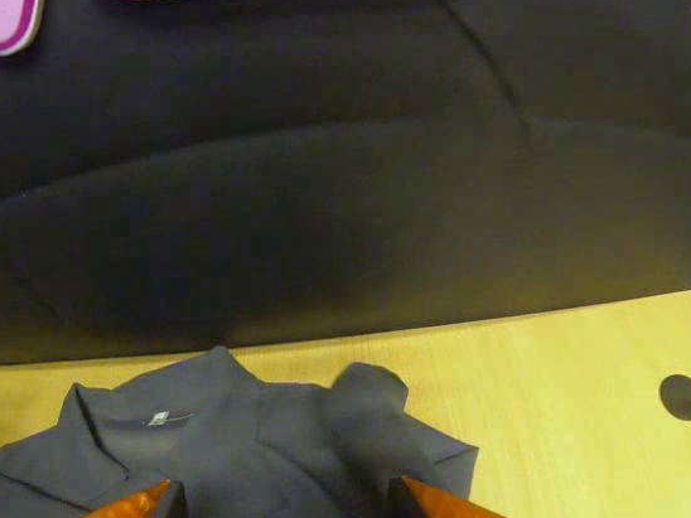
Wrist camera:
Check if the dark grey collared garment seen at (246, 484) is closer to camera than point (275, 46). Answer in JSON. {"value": false}
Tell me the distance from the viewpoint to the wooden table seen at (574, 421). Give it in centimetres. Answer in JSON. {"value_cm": 26}
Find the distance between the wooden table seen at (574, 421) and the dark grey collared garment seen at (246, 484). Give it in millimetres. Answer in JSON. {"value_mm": 257}
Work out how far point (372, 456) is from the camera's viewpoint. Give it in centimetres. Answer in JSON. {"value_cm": 24}
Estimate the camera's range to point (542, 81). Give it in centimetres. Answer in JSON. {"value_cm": 17}
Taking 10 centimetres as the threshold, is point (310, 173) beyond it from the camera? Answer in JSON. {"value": true}
